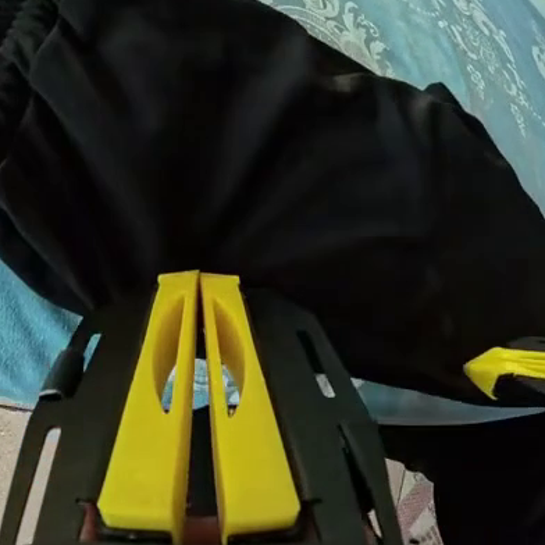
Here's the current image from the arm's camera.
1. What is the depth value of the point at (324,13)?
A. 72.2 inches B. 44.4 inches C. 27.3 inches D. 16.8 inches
D.
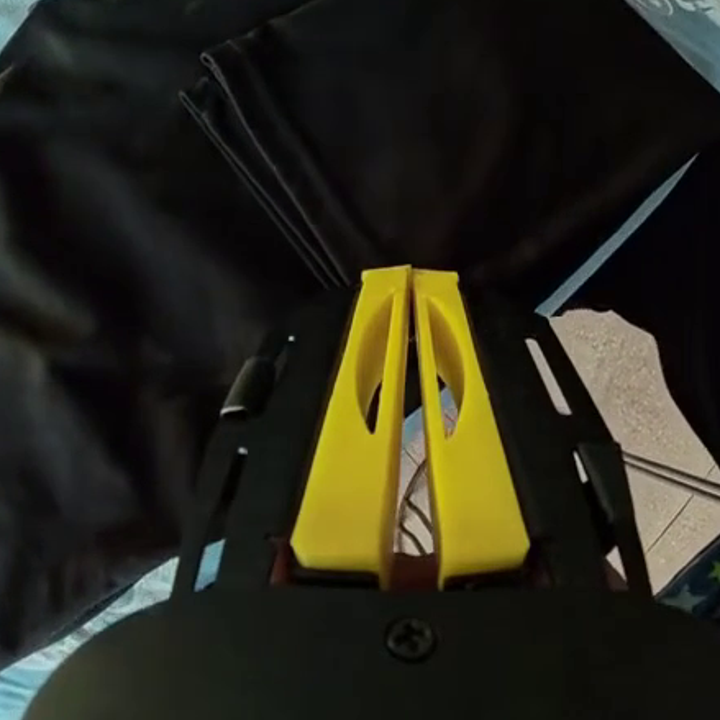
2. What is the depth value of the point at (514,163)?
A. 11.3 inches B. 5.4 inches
A.
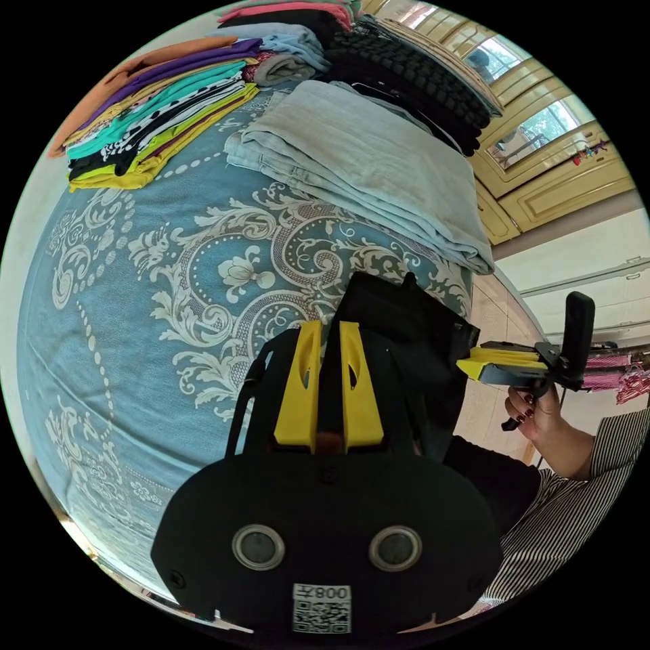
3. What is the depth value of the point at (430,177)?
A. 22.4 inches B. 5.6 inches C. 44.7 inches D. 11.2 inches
D.
